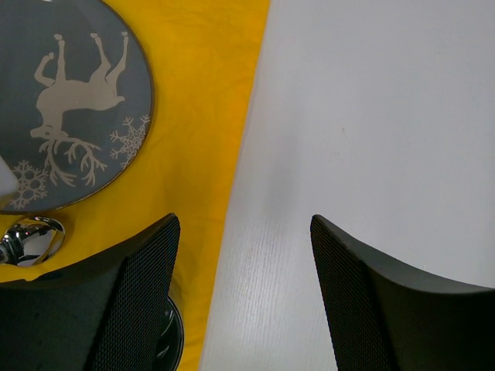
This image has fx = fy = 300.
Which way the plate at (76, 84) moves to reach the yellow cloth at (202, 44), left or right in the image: right.
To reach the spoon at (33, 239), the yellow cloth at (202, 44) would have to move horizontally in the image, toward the left.
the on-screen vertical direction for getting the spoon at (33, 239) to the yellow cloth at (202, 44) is up
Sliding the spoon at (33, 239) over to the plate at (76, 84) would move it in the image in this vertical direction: up.
